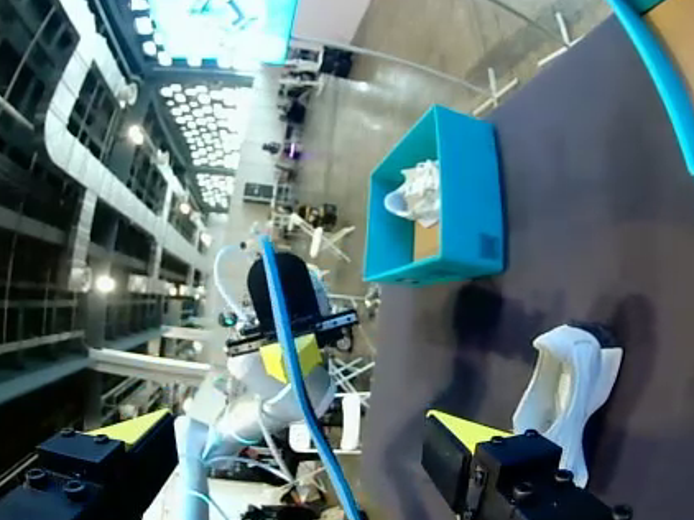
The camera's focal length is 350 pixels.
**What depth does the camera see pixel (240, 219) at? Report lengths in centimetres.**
I'd estimate 692.8 centimetres.

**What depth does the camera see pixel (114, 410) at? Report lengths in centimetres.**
I'd estimate 542.4 centimetres.

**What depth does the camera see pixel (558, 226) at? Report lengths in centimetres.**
I'd estimate 46.2 centimetres.

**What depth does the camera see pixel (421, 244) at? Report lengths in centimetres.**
I'd estimate 89.5 centimetres.

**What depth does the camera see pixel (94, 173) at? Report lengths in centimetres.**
I'd estimate 445.7 centimetres.

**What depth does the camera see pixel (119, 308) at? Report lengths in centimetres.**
I'd estimate 605.9 centimetres.

